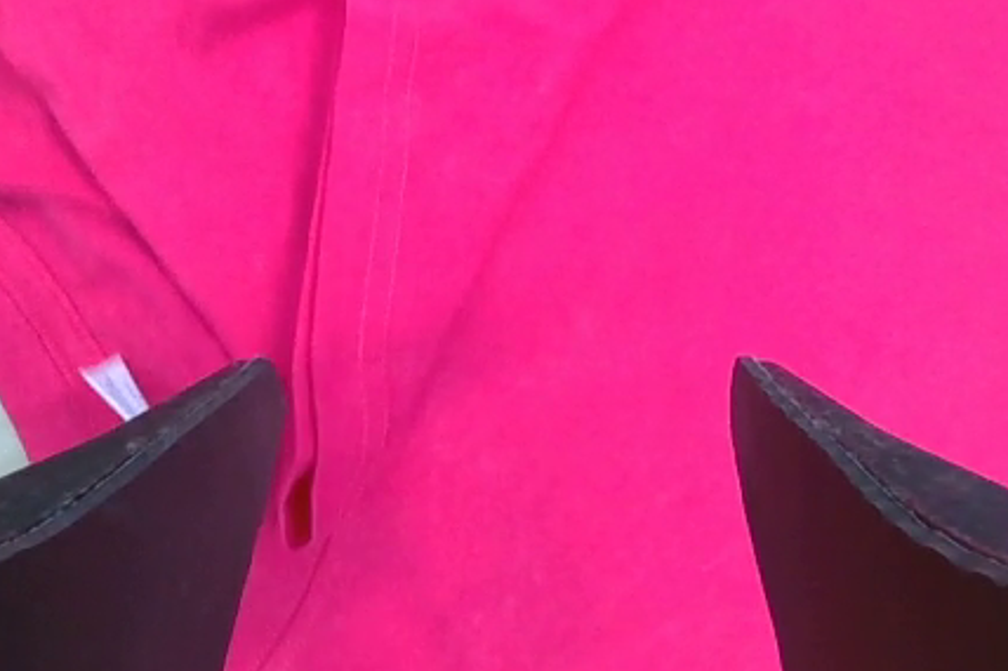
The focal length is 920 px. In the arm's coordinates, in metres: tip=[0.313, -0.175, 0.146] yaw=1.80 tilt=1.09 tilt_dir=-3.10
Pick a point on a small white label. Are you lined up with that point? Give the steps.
Small white label: at (107, 375)
Going straight down, the gripper lands at: (378, 401)
Error right in the image: about -0.071 m
Error up in the image: about 0.006 m
Image right, in the arm's axes = (cos(yaw), sin(yaw)) = (cos(1.80), sin(1.80)) = (-0.227, 0.974)
Image up, in the arm's axes = (-sin(yaw), cos(yaw)) = (-0.974, -0.227)
Move = error right * image right + error up * image up = -0.071 * (-0.227, 0.974) + 0.006 * (-0.974, -0.227) = (0.010, -0.071) m
New position = tip + move = (0.313, -0.175) + (0.010, -0.071) = (0.323, -0.246) m
Distance to move = sqrt(0.010^2 + (-0.071)^2) = 0.072 m
Lined up (within 0.02 m)? 0.072 >= 0.02, so no
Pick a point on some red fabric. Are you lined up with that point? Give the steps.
Red fabric: at (846, 52)
Going straight down, the gripper lands at: (378, 401)
Error right in the image: about 0.173 m
Error up in the image: about 0.129 m
Image right, in the arm's axes = (cos(yaw), sin(yaw)) = (cos(1.80), sin(1.80)) = (-0.227, 0.974)
Image up, in the arm's axes = (-sin(yaw), cos(yaw)) = (-0.974, -0.227)
Move = error right * image right + error up * image up = 0.173 * (-0.227, 0.974) + 0.129 * (-0.974, -0.227) = (-0.165, 0.139) m
New position = tip + move = (0.313, -0.175) + (-0.165, 0.139) = (0.148, -0.036) m
Distance to move = sqrt((-0.165)^2 + 0.139^2) = 0.216 m
Lined up (within 0.02 m)? 0.216 >= 0.02, so no
